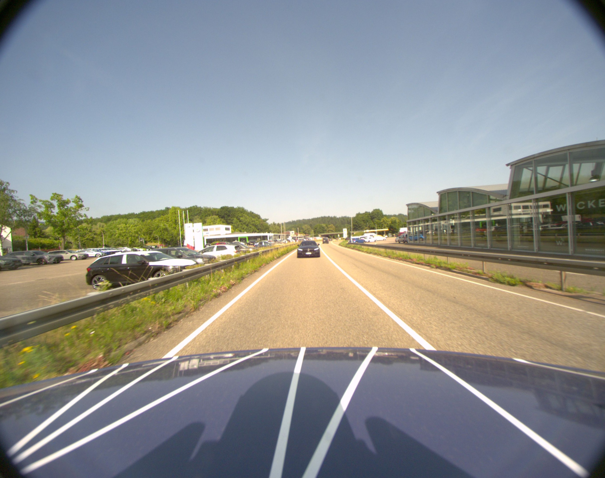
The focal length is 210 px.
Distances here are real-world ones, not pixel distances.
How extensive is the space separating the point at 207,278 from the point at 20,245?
301ft

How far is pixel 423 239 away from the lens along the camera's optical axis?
30000mm

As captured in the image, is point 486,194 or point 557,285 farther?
point 486,194

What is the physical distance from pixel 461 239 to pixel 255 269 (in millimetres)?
22123

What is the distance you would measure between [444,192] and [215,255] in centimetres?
2541

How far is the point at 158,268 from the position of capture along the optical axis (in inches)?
331

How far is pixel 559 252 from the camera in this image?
12882mm

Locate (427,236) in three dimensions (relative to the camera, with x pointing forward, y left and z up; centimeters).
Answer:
(3045, -1772, 68)

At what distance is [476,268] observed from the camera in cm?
1025

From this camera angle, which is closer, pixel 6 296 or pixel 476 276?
pixel 476 276

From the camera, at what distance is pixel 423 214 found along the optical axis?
30.1 metres

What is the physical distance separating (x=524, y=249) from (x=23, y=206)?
2013 inches

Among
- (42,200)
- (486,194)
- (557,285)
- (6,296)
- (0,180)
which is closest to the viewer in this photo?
(557,285)

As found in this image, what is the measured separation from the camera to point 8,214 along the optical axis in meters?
23.9

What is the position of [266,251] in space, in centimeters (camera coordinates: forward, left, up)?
(1655, 290, -77)

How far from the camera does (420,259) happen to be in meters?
13.2

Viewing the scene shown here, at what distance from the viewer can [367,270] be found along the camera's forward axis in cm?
1043

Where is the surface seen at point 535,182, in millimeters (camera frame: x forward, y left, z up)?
(14038, -15290, 3892)

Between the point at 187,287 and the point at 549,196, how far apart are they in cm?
2004

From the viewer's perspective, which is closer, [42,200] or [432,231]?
[432,231]

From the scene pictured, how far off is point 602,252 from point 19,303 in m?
25.6

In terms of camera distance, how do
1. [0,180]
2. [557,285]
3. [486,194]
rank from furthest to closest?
[0,180] > [486,194] > [557,285]

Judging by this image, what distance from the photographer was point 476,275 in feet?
25.6
